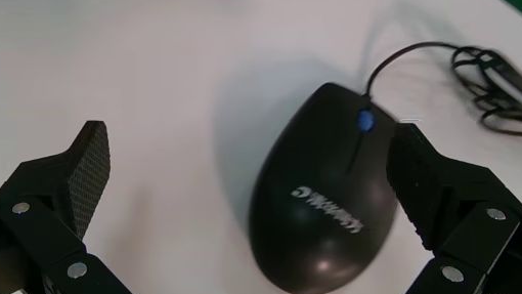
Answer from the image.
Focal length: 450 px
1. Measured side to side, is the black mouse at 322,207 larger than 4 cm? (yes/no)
Yes.
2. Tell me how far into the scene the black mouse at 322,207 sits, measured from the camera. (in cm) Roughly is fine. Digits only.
18
